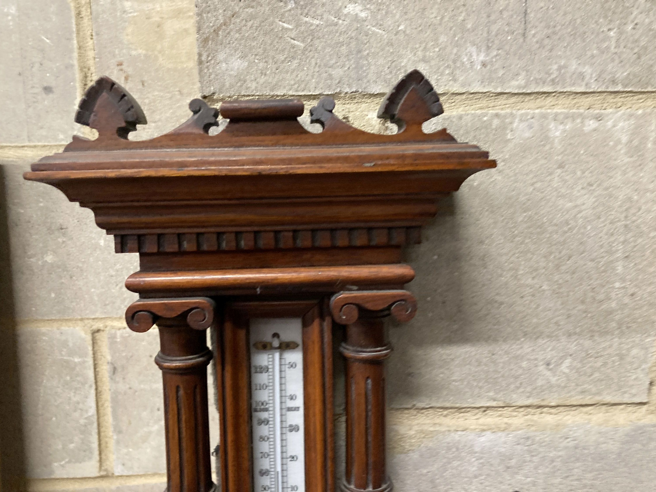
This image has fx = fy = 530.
Query: Depth estimate for the column capital @ <170, 310>, please.
Result: 0.346 m
Query: Distance from camera: which is greater, the light grey stone block @ <523, 372> or the fan-carved finial @ <109, 109>?
Result: the light grey stone block
Query: For my lab report, what is the width of the fan-carved finial @ <109, 109>?
Result: 0.042 m
Query: Work out how far the carved wooden trim @ <266, 240> is from the camera's viewpoint.
Result: 0.348 m
